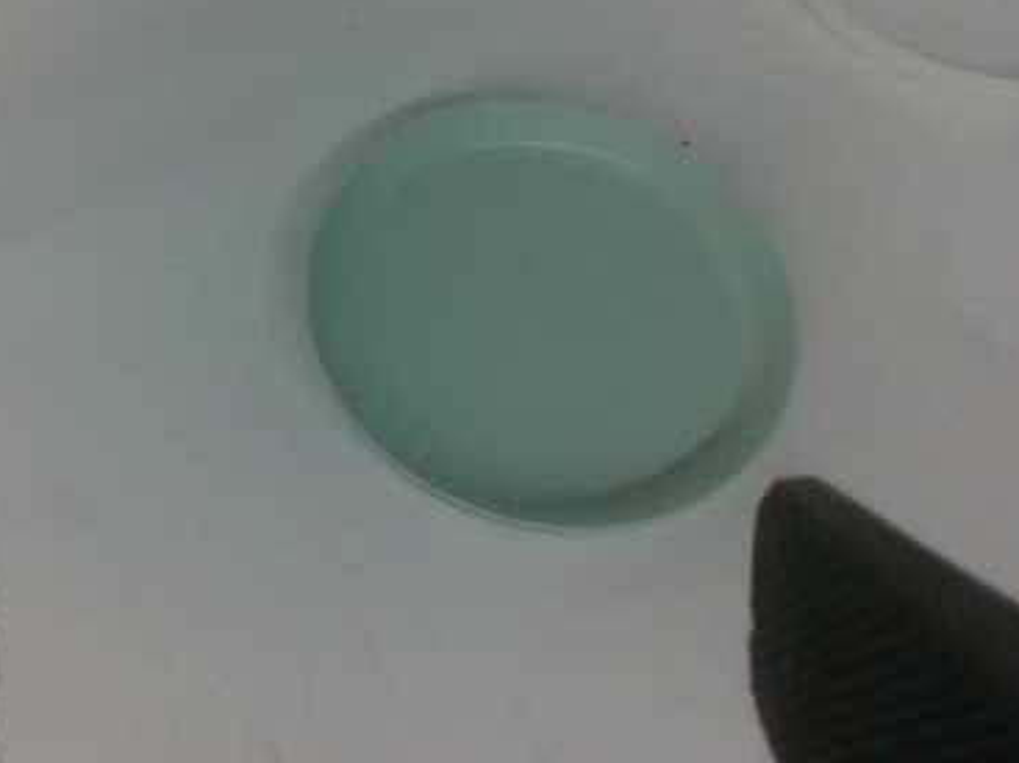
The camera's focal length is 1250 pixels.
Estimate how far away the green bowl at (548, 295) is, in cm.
47.9
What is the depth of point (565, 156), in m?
0.531
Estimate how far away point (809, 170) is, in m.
0.529
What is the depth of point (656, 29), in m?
0.570
